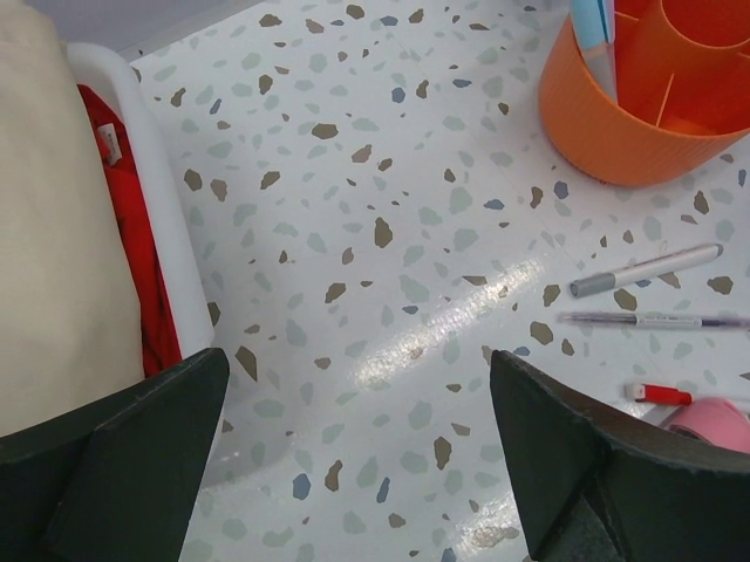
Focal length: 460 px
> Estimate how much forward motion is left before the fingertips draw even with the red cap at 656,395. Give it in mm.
67
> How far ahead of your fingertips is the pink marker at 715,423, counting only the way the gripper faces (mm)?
39
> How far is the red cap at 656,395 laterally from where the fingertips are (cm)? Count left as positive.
-19.6
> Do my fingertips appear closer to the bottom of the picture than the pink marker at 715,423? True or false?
false
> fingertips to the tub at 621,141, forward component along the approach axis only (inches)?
7.5
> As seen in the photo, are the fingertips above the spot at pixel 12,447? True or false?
true
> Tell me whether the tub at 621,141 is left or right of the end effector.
right
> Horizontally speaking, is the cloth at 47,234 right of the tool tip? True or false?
false
